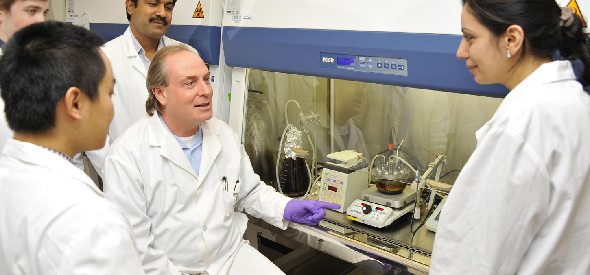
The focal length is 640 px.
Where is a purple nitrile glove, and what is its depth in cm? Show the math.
Pixel: (307, 211)
Edge pixels: (282, 213), (339, 208)
Size in pixels = sqrt((339 - 282)**2 + (213 - 208)**2) = 57 px
Real size ~ 19.7 cm
Distance = focal length * real size / size in pixels = 640 * 19.7 / 57 = 221.2 cm
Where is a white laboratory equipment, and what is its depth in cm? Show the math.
Pixel: (375, 213)
Edge pixels: (346, 212), (411, 209)
Size in pixels = sqrt((411 - 346)**2 + (212 - 209)**2) = 65 px
Real size ~ 22.4 cm
Distance = focal length * real size / size in pixels = 640 * 22.4 / 65 = 220.6 cm
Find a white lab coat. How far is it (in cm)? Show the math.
Pixel: (128, 81)
Edge pixels: (116, 138), (130, 28)
Size in pixels = sqrt((130 - 116)**2 + (138 - 28)**2) = 111 px
Real size ~ 43.5 cm
Distance = focal length * real size / size in pixels = 640 * 43.5 / 111 = 250.8 cm
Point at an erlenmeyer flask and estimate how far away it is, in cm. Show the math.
Pixel: (293, 177)
Edge pixels: (293, 197), (296, 157)
Size in pixels = sqrt((296 - 293)**2 + (197 - 157)**2) = 40 px
Real size ~ 15.6 cm
Distance = focal length * real size / size in pixels = 640 * 15.6 / 40 = 249.6 cm
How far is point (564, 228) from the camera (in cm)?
155.1
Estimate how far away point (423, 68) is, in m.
1.976
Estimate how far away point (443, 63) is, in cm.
193.2
